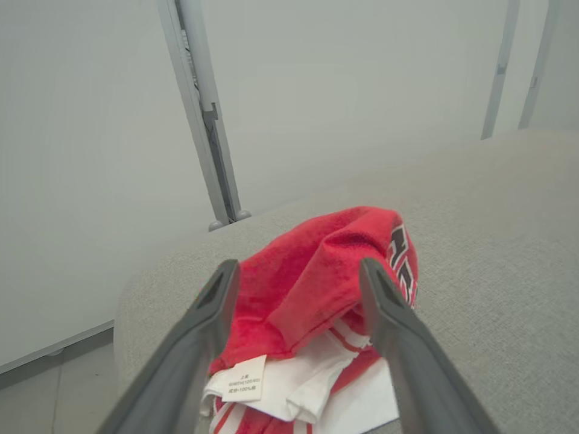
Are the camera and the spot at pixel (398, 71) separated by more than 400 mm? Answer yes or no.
yes
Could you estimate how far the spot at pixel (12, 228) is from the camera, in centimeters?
54.1 cm
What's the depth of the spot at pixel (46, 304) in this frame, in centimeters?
61.1 cm
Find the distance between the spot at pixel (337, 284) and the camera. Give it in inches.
5.3 in
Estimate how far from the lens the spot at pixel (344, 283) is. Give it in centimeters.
13.3 cm
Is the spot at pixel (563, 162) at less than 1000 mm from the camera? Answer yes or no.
yes
